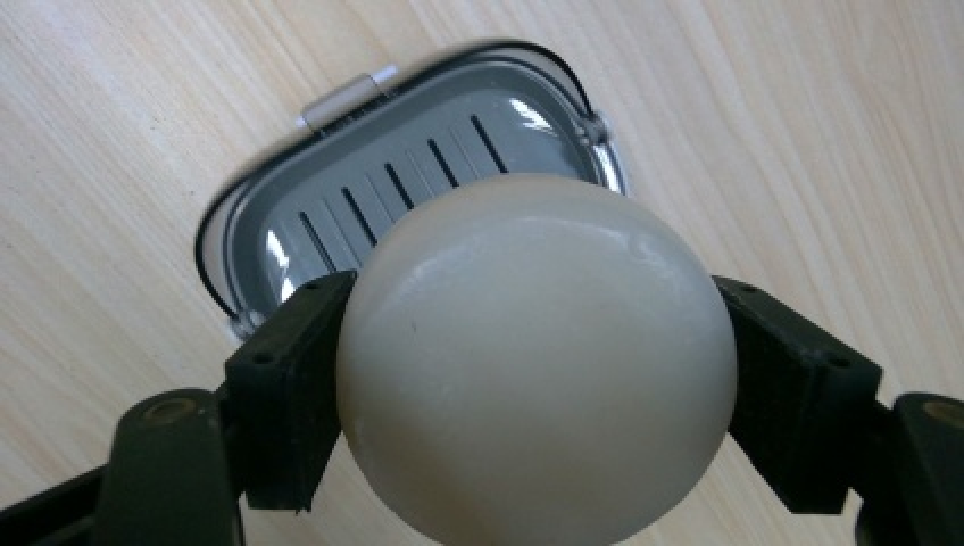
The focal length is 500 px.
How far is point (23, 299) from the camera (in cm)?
18.3
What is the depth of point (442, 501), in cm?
7.9
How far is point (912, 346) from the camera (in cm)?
24.4
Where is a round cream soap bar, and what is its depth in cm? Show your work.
Pixel: (535, 365)
Edge pixels: (339, 360), (735, 360)
Span in the image = 735 - 339 = 396 px
Physical span ~ 6.2 cm
Depth = focal length * physical span / span in the image = 500 * 6.2 / 396 = 7.8 cm
